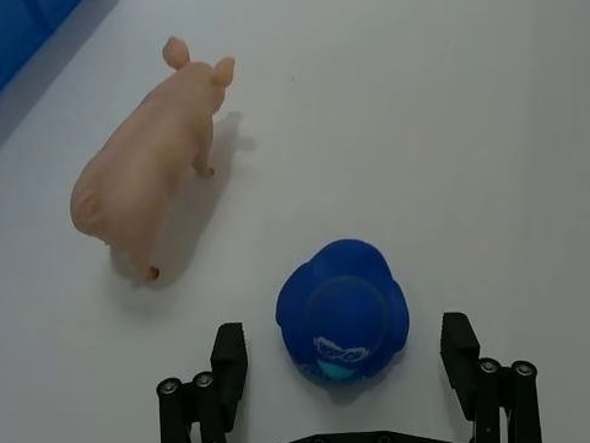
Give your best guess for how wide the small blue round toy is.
4.7 centimetres
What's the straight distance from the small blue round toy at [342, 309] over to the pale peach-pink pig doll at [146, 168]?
8.0 centimetres
